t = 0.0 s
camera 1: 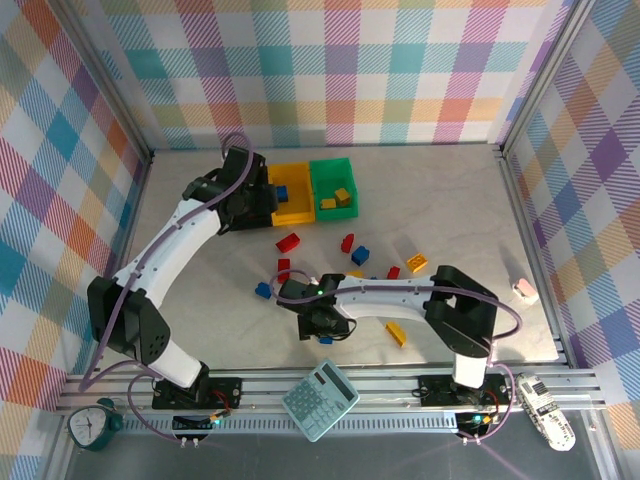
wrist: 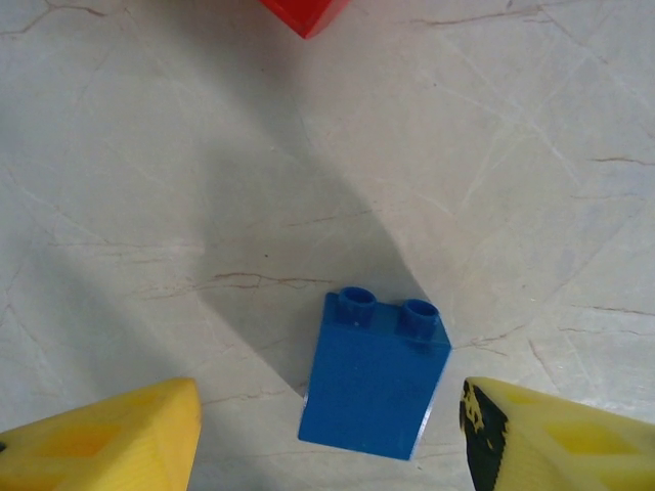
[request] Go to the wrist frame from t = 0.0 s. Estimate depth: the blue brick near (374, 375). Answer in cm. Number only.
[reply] 10.0
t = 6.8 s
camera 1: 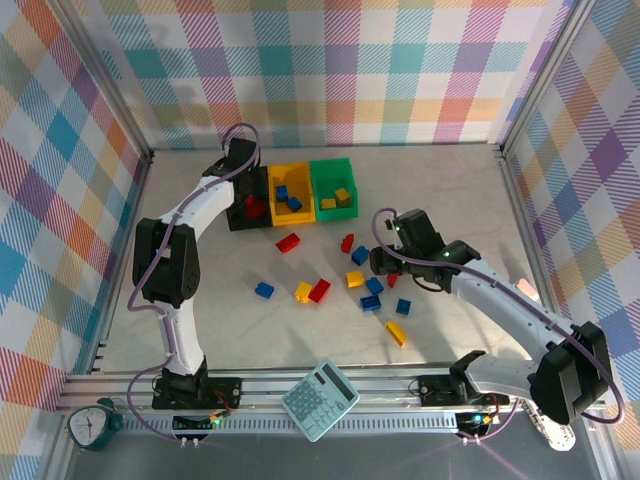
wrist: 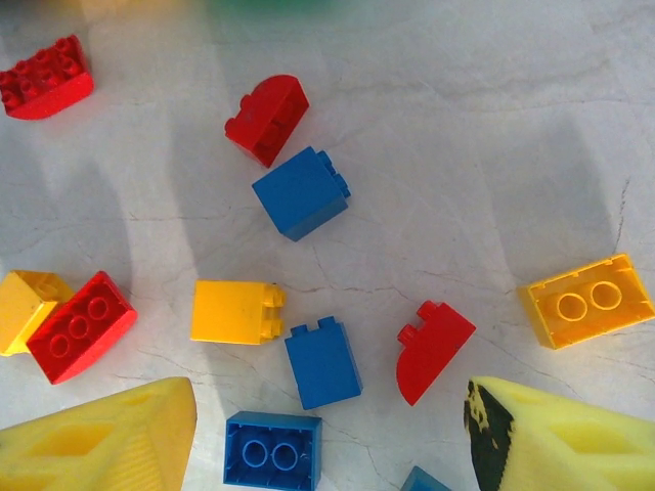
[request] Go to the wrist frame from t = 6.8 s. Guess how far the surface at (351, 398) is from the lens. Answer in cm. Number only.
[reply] 22.1
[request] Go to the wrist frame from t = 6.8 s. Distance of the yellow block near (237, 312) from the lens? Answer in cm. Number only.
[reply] 20.7
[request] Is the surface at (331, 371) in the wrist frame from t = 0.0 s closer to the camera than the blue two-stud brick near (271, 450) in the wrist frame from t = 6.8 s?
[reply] yes
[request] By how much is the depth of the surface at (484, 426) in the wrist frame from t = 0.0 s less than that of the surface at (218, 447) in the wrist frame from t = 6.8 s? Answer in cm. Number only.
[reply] 15.1
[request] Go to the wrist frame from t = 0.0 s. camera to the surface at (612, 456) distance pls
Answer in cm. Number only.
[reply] 5.9
